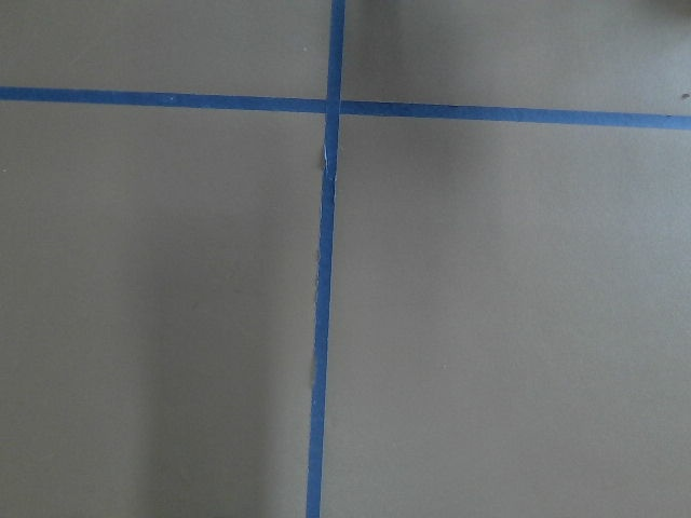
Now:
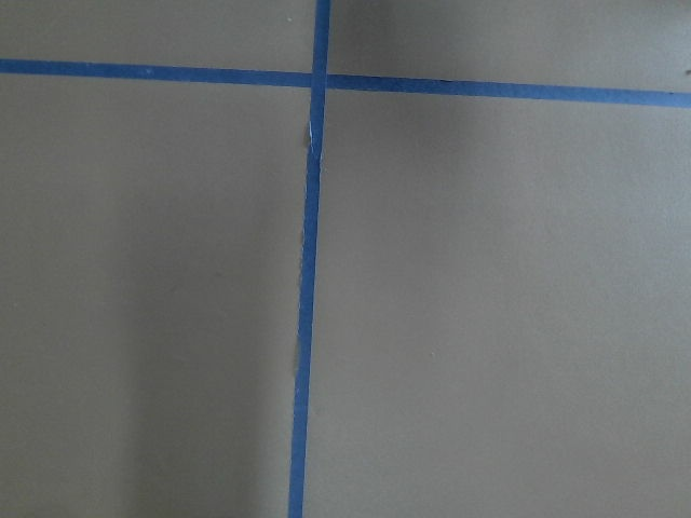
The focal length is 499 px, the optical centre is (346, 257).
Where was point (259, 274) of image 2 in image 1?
[277, 291]
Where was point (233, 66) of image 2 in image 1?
[252, 93]
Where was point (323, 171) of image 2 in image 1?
[337, 192]
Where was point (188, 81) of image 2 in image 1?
[209, 108]
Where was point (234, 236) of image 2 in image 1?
[253, 255]
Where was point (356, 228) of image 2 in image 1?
[370, 246]
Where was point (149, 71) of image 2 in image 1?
[172, 99]
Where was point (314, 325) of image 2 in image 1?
[330, 339]
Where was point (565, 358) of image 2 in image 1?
[571, 370]
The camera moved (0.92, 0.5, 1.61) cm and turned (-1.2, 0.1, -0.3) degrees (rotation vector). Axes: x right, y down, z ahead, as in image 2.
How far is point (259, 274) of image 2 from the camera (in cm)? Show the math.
Same point in image 1: (277, 291)
Lens distortion: small
Without the rotation = (277, 291) rotated by (1.2, -0.1, 0.3) degrees = (276, 280)
Disparity in x = 276 - 259 = 17 px
Pixels from centre = 276 - 346 = -70 px
Depth = (focal length * move right - pixels from centre * move ahead) / disparity = (499 * 0.92 - (-70) * 1.61) / 17 = (459.08 - (-112.7)) / 17 = 571.78 / 17 = 33.6 cm
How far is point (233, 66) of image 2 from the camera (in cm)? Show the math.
Same point in image 1: (252, 93)
Lens distortion: small
Without the rotation = (252, 93) rotated by (1.2, -0.1, 0.3) degrees = (251, 81)
Disparity in x = 251 - 233 = 18 px
Pixels from centre = 251 - 346 = -95 px
Depth = (focal length * move right - pixels from centre * move ahead) / disparity = (499 * 0.92 - (-95) * 1.61) / 18 = (459.08 - (-152.95)) / 18 = 612.03 / 18 = 34.0 cm
